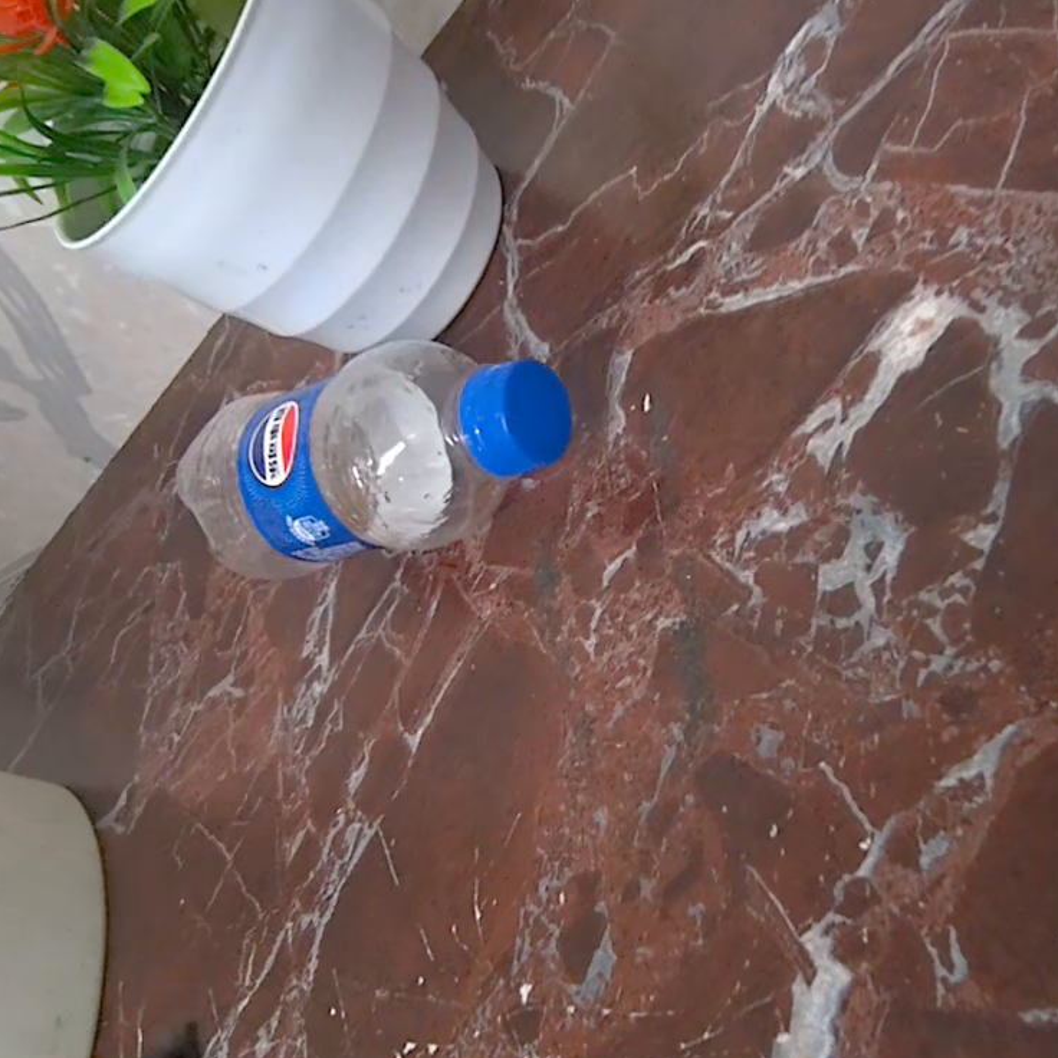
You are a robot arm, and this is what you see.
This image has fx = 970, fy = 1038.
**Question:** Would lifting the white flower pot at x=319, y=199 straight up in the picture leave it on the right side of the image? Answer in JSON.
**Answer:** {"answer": "no"}

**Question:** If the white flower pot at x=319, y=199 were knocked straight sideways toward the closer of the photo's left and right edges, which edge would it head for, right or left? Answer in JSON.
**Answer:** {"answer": "left"}

